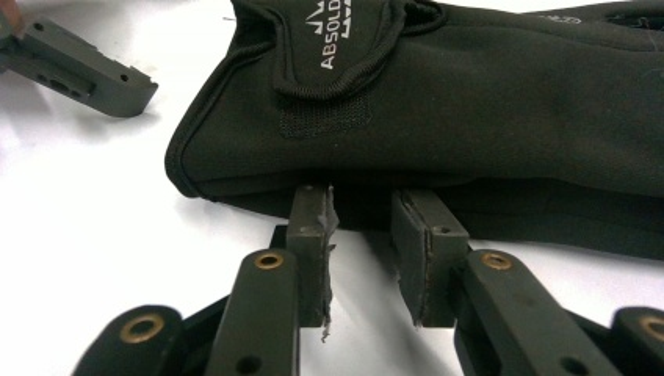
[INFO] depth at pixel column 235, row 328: 0.050 metres.
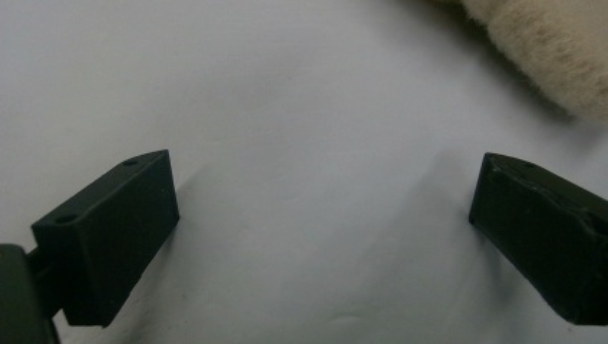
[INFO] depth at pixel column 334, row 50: 0.128 metres.
